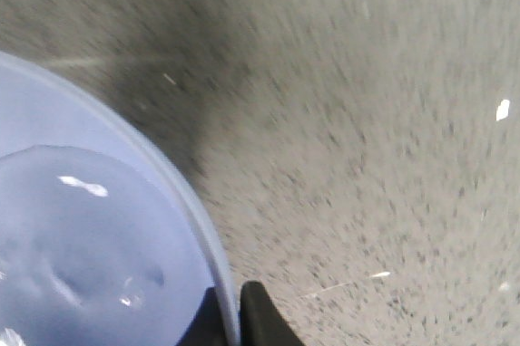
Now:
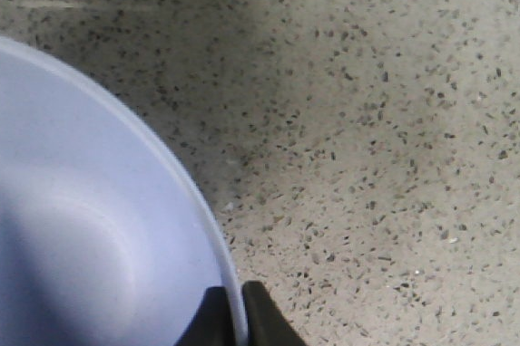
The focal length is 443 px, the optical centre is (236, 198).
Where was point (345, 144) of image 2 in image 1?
[336, 193]
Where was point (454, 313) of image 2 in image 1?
[435, 320]
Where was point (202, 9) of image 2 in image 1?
[219, 101]
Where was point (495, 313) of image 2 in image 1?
[469, 318]
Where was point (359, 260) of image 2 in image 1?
[356, 283]
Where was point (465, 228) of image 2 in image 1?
[437, 252]
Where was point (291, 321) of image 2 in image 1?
[307, 335]
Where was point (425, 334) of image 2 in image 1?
[414, 339]
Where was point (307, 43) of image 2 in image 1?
[300, 120]
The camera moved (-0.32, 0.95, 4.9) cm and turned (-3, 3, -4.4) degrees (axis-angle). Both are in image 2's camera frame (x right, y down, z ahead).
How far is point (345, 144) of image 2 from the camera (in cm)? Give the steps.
In image 1: (336, 193)
Lens distortion: small
With the camera's turn undone = (336, 193) rotated by (3, -3, 4.4) degrees = (313, 177)
Parallax in y = 177 - 144 = 33 px
Pixels from centre = 177 - 198 = -21 px
Depth = (focal length × move down - pixels from centre × move ahead) / parallax = (443 × 0.95 - (-21) × 4.9) / 33 = (420.85 - (-102.9)) / 33 = 523.75 / 33 = 15.9 cm
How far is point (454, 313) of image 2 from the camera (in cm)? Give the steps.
In image 1: (435, 320)
Lens distortion: small
With the camera's turn undone = (435, 320) rotated by (3, -3, 4.4) degrees = (397, 307)
Parallax in x = 397 - 454 = -57 px
Pixels from centre = 397 - 236 = 161 px
Depth = (focal length × move right - pixels from centre × move ahead) / parallax = (443 × (-0.32) - 161 × 4.9) / (-57) = (-141.76 - 788.9) / (-57) = -930.66 / (-57) = 16.3 cm
